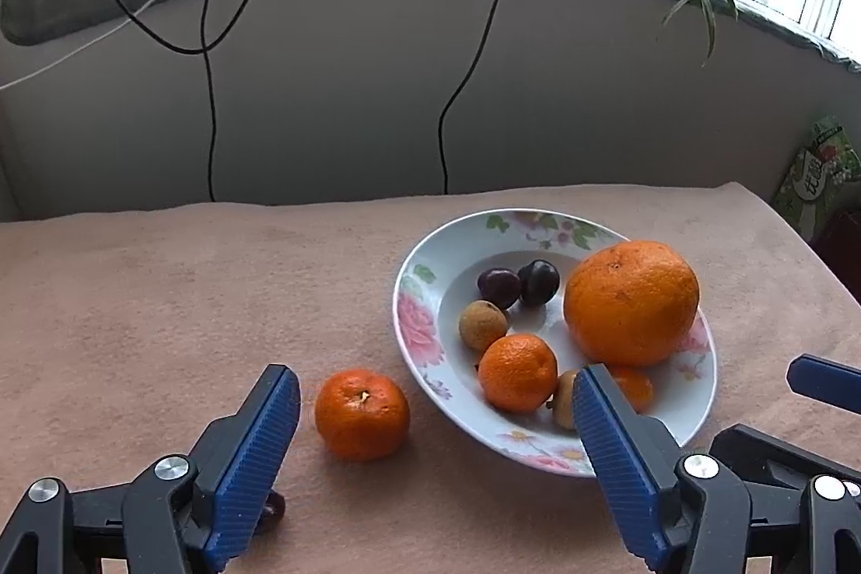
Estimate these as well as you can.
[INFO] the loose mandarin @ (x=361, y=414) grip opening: 0.041 metres
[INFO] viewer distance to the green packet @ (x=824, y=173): 0.637 metres
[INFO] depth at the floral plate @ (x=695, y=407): 0.204 metres
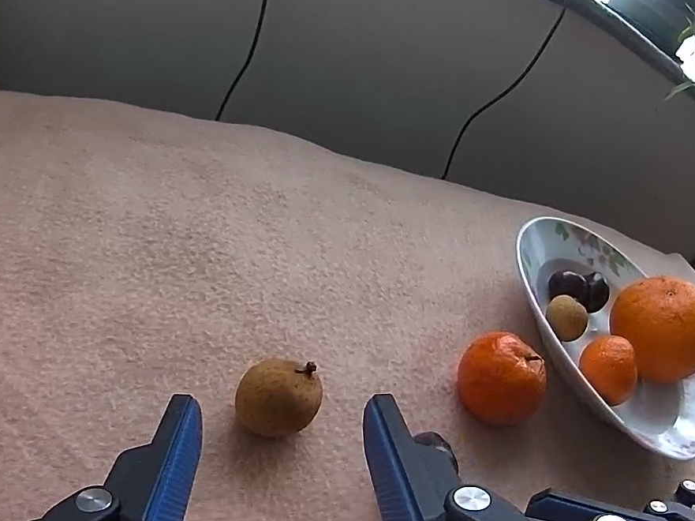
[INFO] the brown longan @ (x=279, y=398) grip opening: 0.029 metres
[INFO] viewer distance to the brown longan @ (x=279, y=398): 0.152 metres
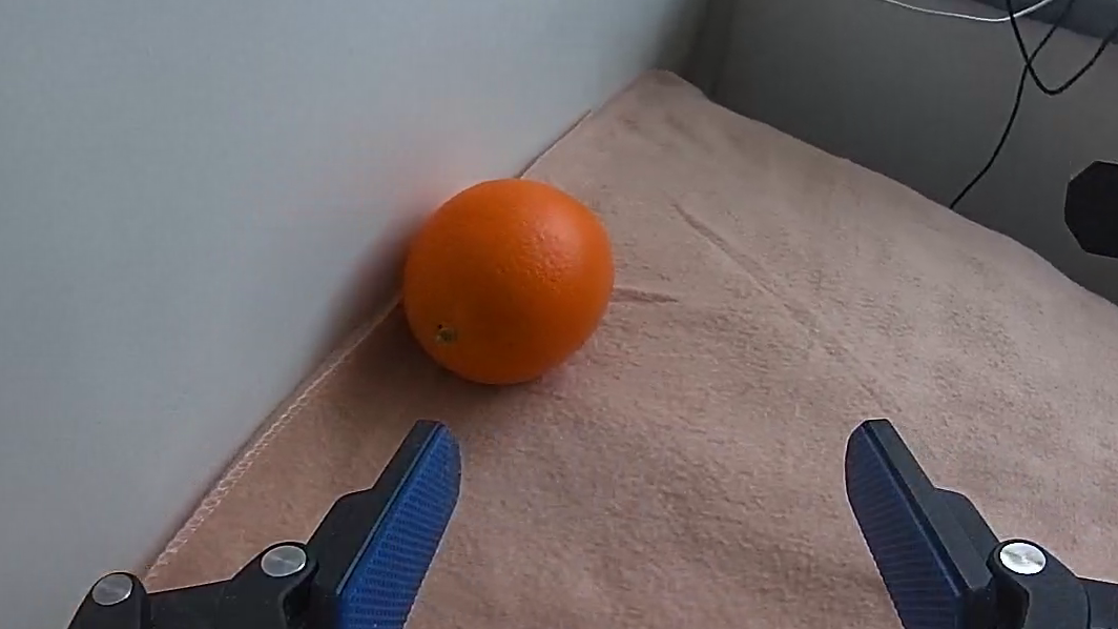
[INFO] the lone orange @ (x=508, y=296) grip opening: 0.064 metres
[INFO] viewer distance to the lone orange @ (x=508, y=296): 0.187 metres
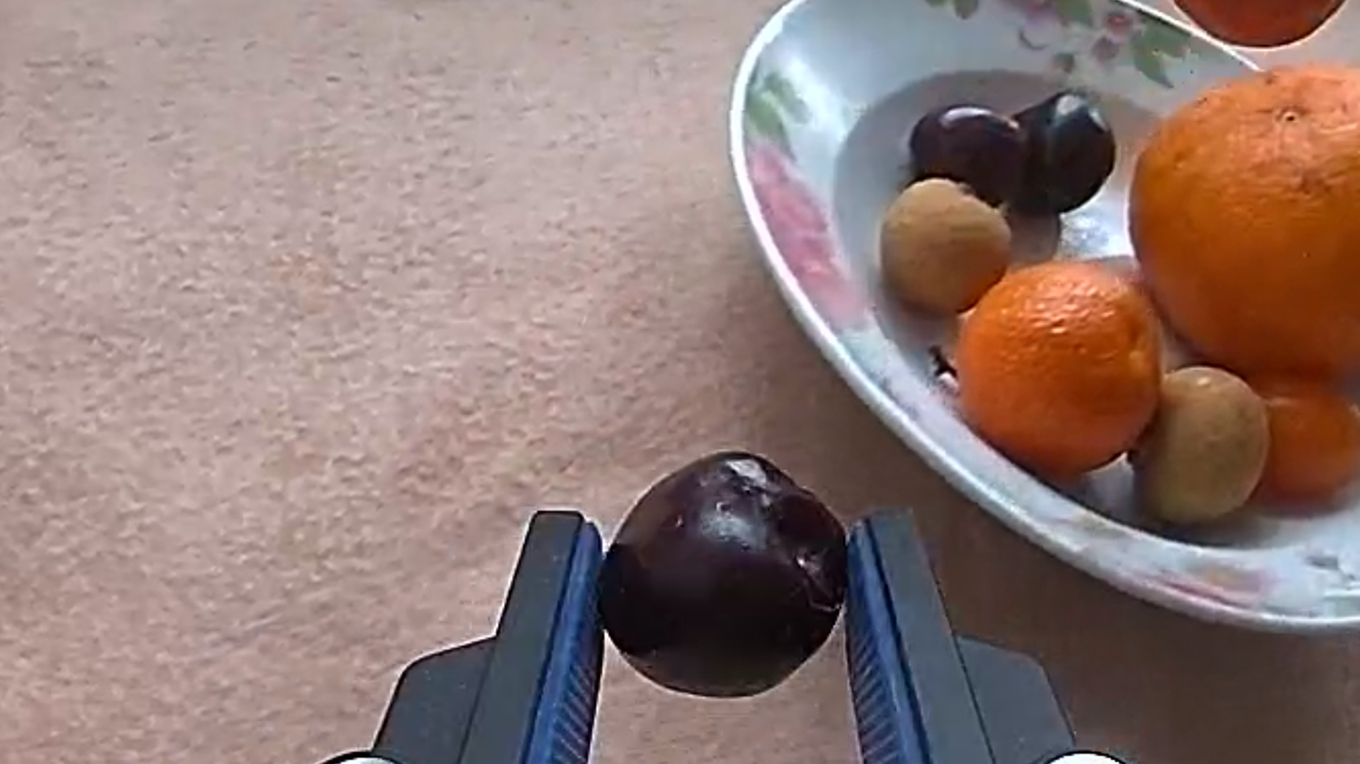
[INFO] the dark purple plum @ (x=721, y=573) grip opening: 0.022 metres
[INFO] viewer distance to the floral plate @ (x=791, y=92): 0.249 metres
